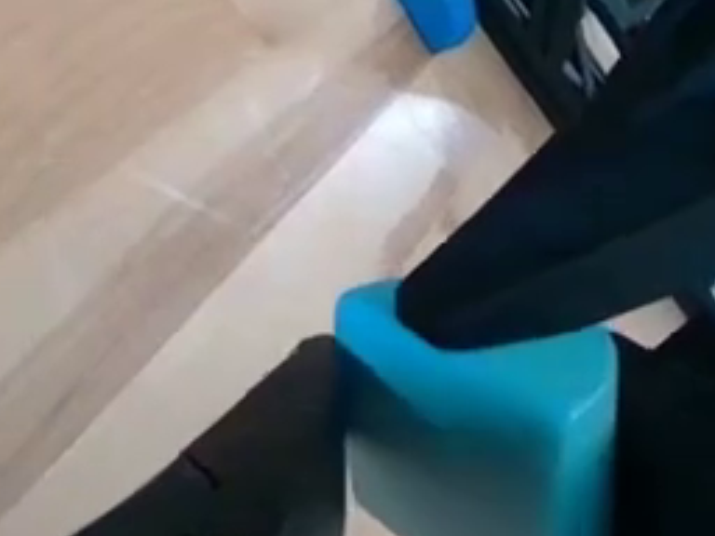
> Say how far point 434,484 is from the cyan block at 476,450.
~9 mm
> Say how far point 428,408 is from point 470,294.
~12 mm
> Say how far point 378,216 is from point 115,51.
~116 mm
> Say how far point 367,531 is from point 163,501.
~214 mm
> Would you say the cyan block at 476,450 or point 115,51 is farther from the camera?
point 115,51
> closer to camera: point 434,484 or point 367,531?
point 434,484
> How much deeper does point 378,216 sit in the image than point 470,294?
~251 mm
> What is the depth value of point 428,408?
~90 mm
